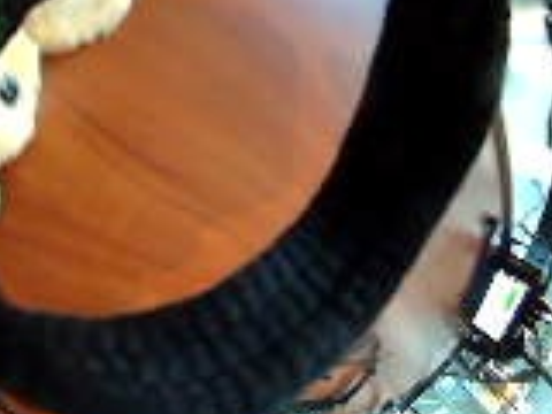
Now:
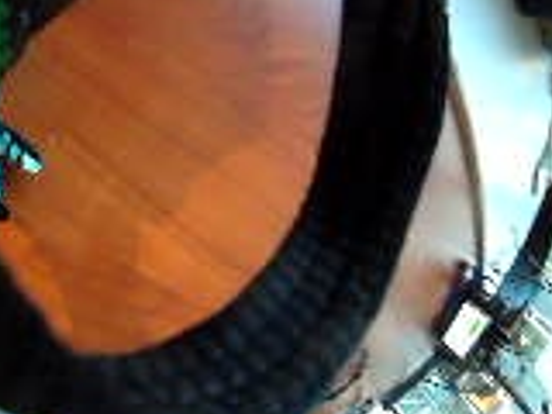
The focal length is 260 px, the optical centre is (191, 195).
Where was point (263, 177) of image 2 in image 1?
[177, 39]
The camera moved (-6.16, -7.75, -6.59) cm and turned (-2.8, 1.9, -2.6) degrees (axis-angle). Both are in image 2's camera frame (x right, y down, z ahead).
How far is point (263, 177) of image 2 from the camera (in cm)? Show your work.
Match in image 1: (177, 39)
Lens distortion: too large to triangulate
Estimated depth: about 18.9 cm
